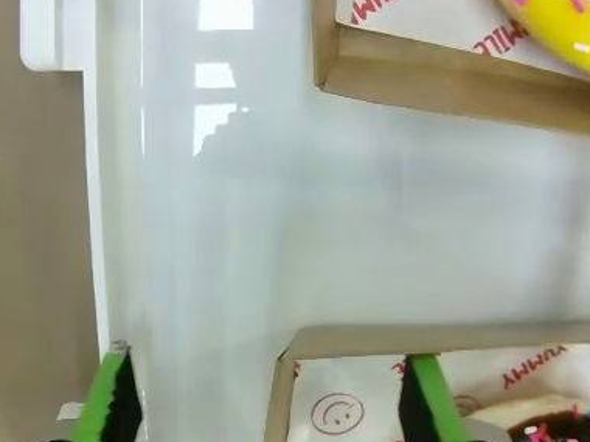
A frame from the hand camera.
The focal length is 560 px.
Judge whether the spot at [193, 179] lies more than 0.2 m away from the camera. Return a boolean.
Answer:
False
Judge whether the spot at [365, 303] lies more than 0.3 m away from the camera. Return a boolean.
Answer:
False
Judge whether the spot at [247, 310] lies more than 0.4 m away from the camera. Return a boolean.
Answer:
False
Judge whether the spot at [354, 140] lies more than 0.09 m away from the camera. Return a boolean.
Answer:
True
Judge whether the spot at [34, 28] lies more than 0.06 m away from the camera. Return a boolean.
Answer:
True
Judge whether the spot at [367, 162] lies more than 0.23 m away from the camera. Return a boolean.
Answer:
False
